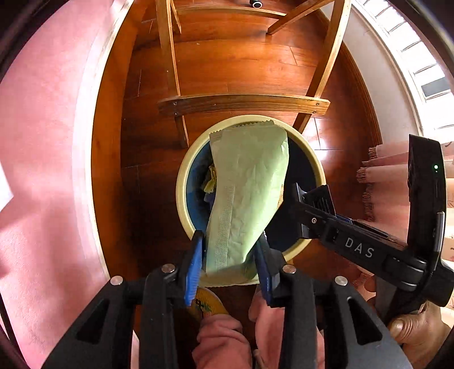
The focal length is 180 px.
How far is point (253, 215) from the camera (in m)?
0.10
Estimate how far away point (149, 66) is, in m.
0.45
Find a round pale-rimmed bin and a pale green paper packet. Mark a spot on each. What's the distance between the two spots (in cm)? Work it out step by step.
Round pale-rimmed bin: at (305, 169), depth ≈ 27.8 cm
Pale green paper packet: at (241, 168), depth ≈ 10.5 cm
Gap across the image ≈ 12.9 cm
Depth gap = 27.8 - 10.5 = 17.3 cm
Total distance = √(gap across the image² + depth gap²) = √(12.9² + 17.3²) = 21.6 cm
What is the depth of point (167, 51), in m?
0.22
